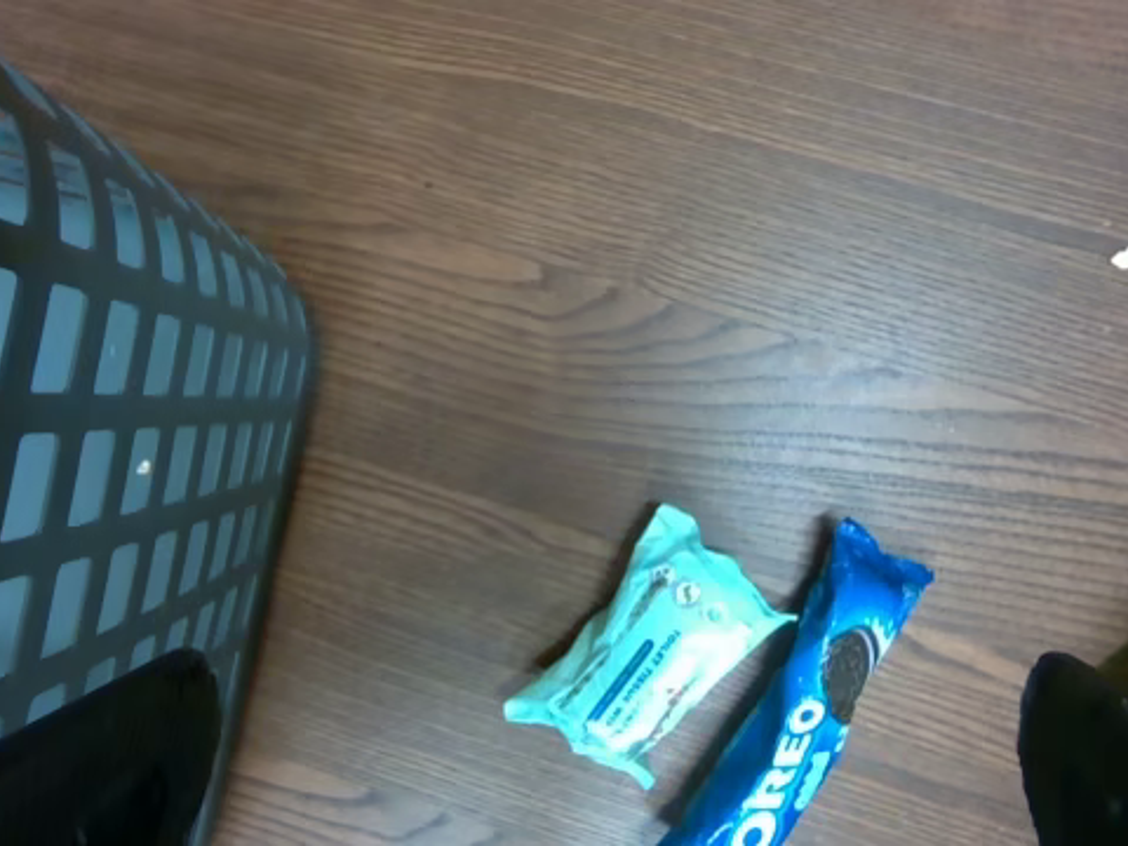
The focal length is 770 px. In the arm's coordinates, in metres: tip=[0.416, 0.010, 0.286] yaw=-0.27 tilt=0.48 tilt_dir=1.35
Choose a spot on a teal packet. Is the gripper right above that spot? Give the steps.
Teal packet: at (687, 619)
Where the gripper would land: (620, 503)
Error right in the image: about 0.033 m
Error up in the image: about -0.050 m
Image right, in the arm's axes = (cos(yaw), sin(yaw)) = (cos(-0.27), sin(-0.27)) = (0.964, -0.267)
Image up, in the arm's axes = (-sin(yaw), cos(yaw)) = (0.267, 0.964)
Move = error right * image right + error up * image up = 0.033 * (0.964, -0.267) + (-0.050) * (0.267, 0.964) = (0.018, -0.057) m
Goal = tip + move = (0.416, 0.010) + (0.018, -0.057) = (0.434, -0.047) m
Distance to move = sqrt(0.018^2 + (-0.057)^2) = 0.060 m
Lined up (within 0.02 m)? 0.060 >= 0.02, so no
